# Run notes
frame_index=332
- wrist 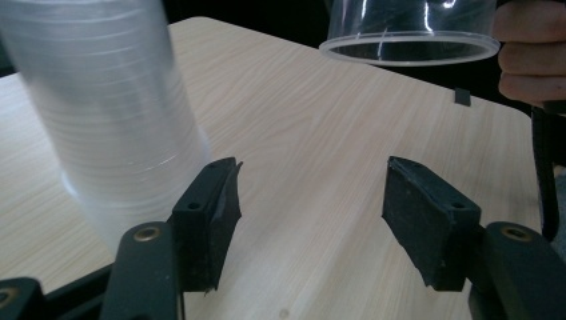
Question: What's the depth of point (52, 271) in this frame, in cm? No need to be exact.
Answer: 19

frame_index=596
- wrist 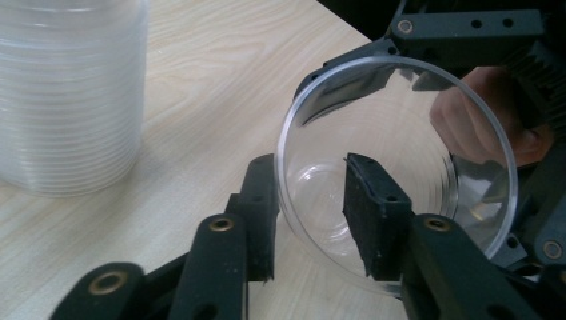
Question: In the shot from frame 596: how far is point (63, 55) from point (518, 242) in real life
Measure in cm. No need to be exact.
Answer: 15

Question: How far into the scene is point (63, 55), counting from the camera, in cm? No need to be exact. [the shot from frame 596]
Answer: 9

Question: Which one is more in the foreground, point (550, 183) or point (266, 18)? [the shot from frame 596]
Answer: point (550, 183)

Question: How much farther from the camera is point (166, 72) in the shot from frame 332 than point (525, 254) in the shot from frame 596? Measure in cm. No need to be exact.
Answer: 3

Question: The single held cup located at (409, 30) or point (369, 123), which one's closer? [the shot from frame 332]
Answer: single held cup located at (409, 30)

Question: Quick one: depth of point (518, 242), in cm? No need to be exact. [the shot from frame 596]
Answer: 8

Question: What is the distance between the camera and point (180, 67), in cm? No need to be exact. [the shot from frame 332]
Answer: 42

